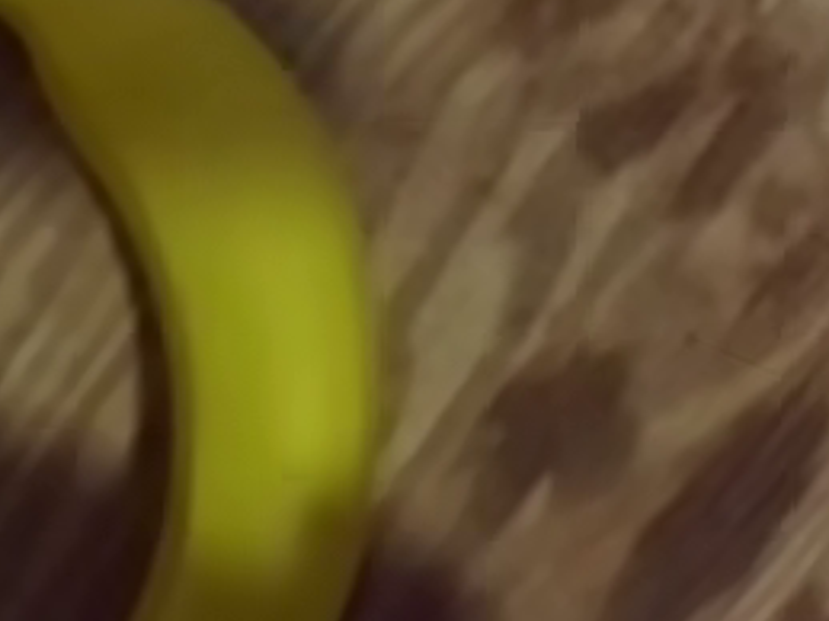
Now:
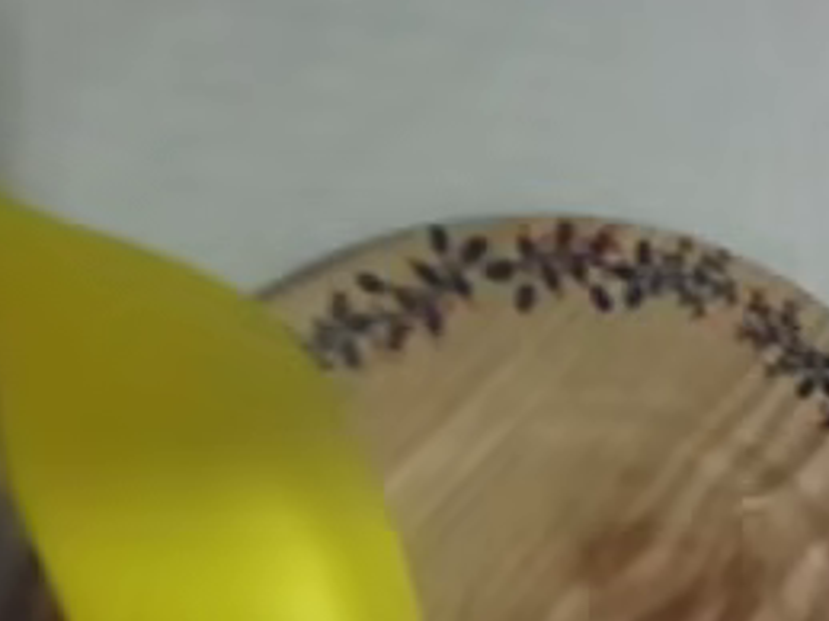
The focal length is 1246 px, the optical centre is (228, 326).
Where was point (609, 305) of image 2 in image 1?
out of view
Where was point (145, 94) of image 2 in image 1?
out of view
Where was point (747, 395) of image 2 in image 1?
out of view
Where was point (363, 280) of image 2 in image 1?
out of view
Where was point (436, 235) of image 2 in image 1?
out of view
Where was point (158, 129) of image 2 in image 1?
out of view
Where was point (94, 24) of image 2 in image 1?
out of view
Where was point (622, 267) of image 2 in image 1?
out of view
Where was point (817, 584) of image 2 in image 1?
out of view
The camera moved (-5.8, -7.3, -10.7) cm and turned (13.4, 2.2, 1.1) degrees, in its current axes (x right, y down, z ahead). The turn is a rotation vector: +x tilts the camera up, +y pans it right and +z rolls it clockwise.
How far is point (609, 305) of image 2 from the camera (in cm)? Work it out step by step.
In image 1: out of view, so can't triangulate
Depth by eye ≈ 35.6 cm
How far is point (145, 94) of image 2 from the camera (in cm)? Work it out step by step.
In image 1: out of view, so can't triangulate
Depth by eye ≈ 37.6 cm
